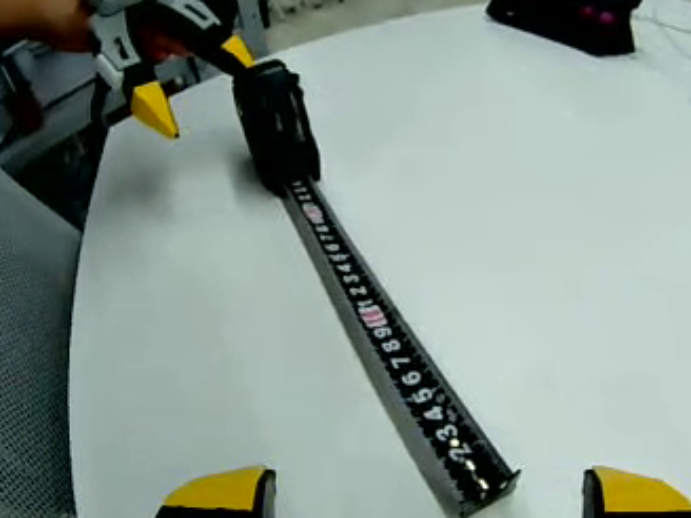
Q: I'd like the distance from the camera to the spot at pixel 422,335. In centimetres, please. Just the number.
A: 20.9
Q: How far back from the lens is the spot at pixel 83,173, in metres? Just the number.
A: 1.419
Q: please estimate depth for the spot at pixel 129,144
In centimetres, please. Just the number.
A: 47.8
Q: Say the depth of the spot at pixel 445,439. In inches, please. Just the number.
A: 6.3
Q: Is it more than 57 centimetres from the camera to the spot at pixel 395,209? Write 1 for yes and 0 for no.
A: 0
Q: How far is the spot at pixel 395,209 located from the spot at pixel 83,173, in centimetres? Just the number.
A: 154.9
